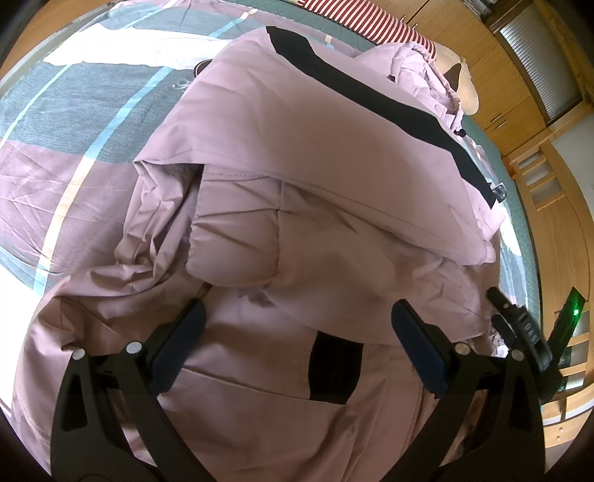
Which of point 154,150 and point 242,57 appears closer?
point 154,150

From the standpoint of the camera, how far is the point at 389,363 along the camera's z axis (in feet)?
0.500

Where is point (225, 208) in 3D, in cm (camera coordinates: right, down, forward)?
(-3.6, -1.4, 11.0)

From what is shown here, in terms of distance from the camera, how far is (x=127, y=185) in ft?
0.449

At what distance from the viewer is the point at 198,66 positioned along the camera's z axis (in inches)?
8.22

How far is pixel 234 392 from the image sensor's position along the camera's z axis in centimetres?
8.8

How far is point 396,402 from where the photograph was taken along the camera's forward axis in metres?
0.140

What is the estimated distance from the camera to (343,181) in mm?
126

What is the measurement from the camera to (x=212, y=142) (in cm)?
10.3

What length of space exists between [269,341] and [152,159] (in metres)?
0.115

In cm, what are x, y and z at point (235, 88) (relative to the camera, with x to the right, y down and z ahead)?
(-3.6, -8.6, 10.9)

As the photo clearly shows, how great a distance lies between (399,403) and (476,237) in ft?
0.588

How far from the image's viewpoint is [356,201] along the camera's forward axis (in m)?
0.129

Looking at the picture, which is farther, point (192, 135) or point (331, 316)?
point (331, 316)

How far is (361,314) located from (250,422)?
9.0 centimetres

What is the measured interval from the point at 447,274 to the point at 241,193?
20.1 centimetres

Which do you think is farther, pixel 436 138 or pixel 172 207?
pixel 436 138
